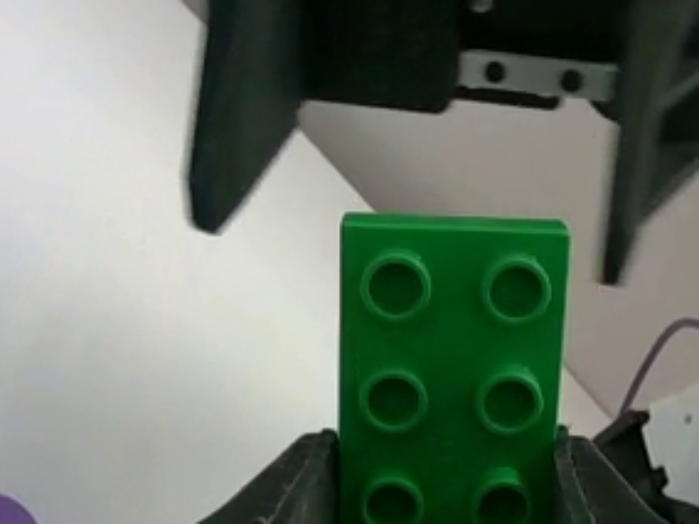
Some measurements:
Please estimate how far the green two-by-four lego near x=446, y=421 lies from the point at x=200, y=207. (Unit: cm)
8.1 centimeters
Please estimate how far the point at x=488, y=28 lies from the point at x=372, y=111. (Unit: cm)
57.4 centimeters
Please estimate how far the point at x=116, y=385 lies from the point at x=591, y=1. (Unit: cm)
33.7 centimeters
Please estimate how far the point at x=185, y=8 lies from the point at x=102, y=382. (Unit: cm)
35.9 centimeters
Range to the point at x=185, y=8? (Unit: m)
0.754 meters
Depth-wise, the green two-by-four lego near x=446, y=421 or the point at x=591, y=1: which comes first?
the green two-by-four lego near x=446, y=421
